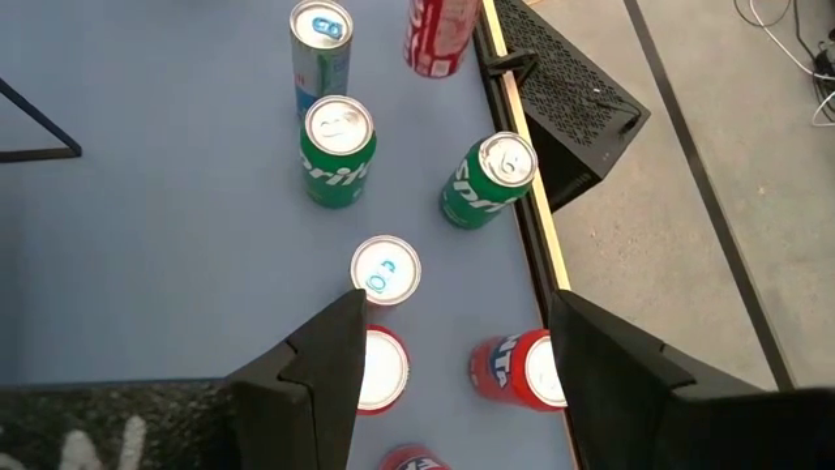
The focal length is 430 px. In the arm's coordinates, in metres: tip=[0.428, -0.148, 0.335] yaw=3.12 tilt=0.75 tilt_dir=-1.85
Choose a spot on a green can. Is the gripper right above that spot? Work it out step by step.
Green can: pixel (491, 178)
Where the gripper would land: (355, 376)
Offset right in the picture ≈ 0.096 m
Offset up in the picture ≈ 0.155 m
Picture right, in the arm's axes = (cos(yaw), sin(yaw)) = (cos(3.12), sin(3.12)) = (-1.000, 0.022)
Picture up, in the arm's axes = (-sin(yaw), cos(yaw)) = (-0.022, -1.000)
Move = offset right × picture right + offset up × picture up = 0.096 × (-1.000, 0.022) + 0.155 × (-0.022, -1.000) = (-0.099, -0.153) m
Goal = tip + move = (0.428, -0.148) + (-0.099, -0.153) = (0.329, -0.301) m
Length of the move = √((-0.099)² + (-0.153)²) = 0.182 m
Lined up (within 0.02 m)? 0.182 ≥ 0.02, so no
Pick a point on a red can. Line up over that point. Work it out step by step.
Red can: pixel (514, 377)
Where the gripper would land: (355, 376)
Offset right in the picture ≈ 0.114 m
Offset up in the picture ≈ -0.006 m
Picture right, in the arm's axes = (cos(yaw), sin(yaw)) = (cos(3.12), sin(3.12)) = (-1.000, 0.022)
Picture up, in the arm's axes = (-sin(yaw), cos(yaw)) = (-0.022, -1.000)
Move = offset right × picture right + offset up × picture up = 0.114 × (-1.000, 0.022) + (-0.006) × (-0.022, -1.000) = (-0.114, 0.009) m
Goal = tip + move = (0.428, -0.148) + (-0.114, 0.009) = (0.314, -0.139) m
Length of the move = √((-0.114)² + 0.009²) = 0.114 m
Lined up before moving (within 0.02 m)? 0.114 ≥ 0.02, so no
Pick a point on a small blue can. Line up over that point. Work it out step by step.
Small blue can: pixel (320, 18)
Where the gripper would land: (355, 376)
Offset right in the picture ≈ -0.058 m
Offset up in the picture ≈ 0.280 m
Picture right, in the arm's axes = (cos(yaw), sin(yaw)) = (cos(3.12), sin(3.12)) = (-1.000, 0.022)
Picture up, in the arm's axes = (-sin(yaw), cos(yaw)) = (-0.022, -1.000)
Move = offset right × picture right + offset up × picture up = -0.058 × (-1.000, 0.022) + 0.280 × (-0.022, -1.000) = (0.052, -0.281) m
Goal = tip + move = (0.428, -0.148) + (0.052, -0.281) = (0.480, -0.429) m
Length of the move = √(0.052² + (-0.281)²) = 0.286 m
Lined up before moving (within 0.02 m)? 0.286 ≥ 0.02, so no
